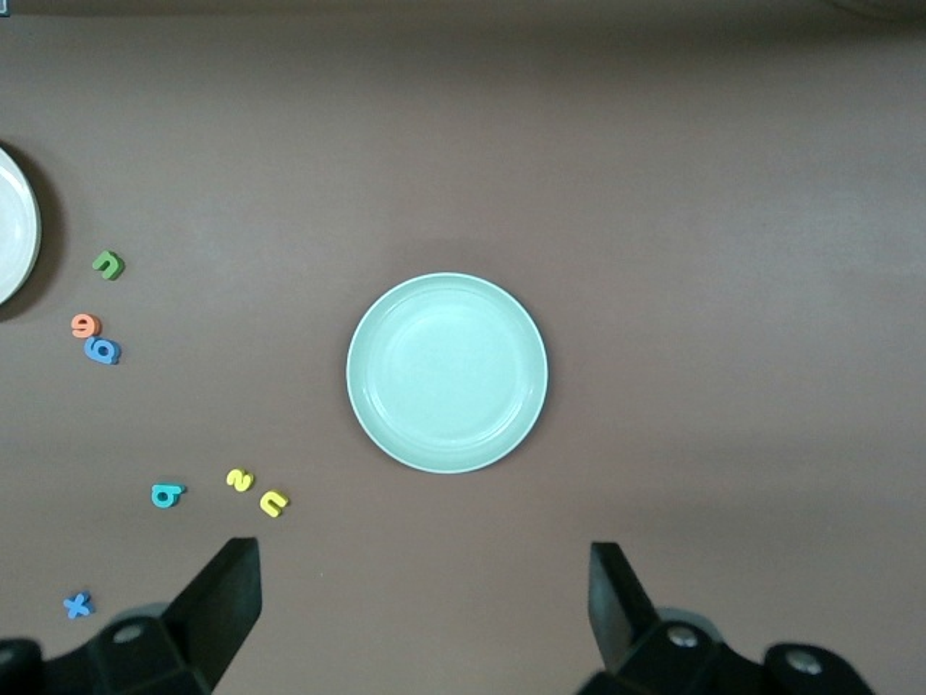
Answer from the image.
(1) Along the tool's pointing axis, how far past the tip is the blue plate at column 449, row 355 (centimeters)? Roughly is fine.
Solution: 41 centimeters
